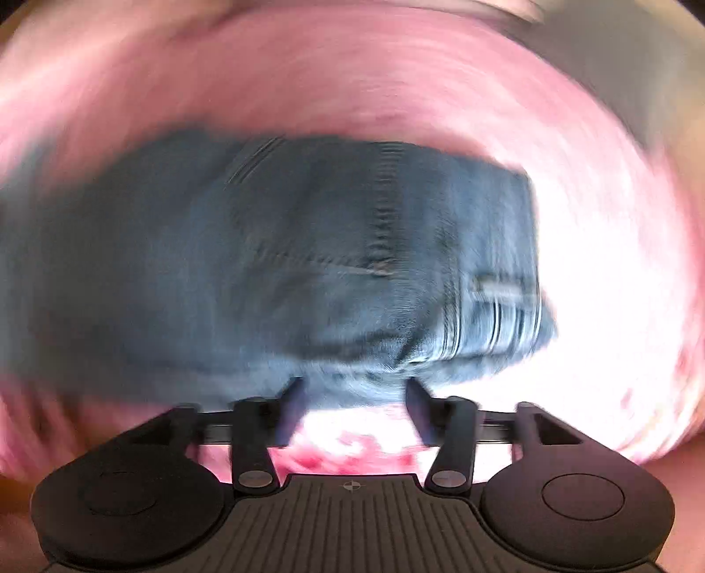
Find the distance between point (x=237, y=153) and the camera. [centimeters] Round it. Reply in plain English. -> The distance from the camera to point (x=237, y=153) is 24 cm.
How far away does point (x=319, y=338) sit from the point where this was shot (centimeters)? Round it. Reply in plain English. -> From the look of it, point (x=319, y=338) is 21 cm from the camera.
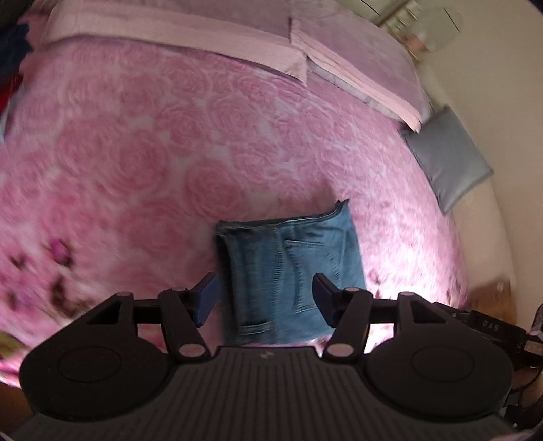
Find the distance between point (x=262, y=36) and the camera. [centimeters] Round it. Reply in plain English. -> The distance from the camera to point (x=262, y=36) is 55 cm.
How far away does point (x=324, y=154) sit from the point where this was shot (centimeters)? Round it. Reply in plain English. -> From the look of it, point (x=324, y=154) is 62 cm from the camera.
